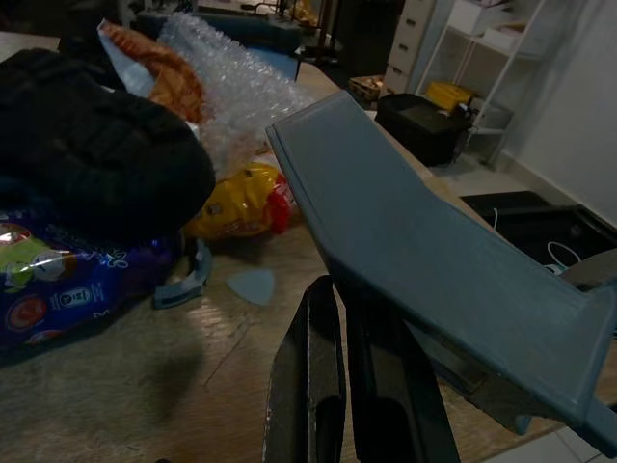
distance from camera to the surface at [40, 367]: 7.5in
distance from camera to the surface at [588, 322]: 3.2in
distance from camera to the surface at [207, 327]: 9.0in
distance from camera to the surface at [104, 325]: 8.6in
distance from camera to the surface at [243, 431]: 7.4in
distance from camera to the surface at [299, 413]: 2.6in
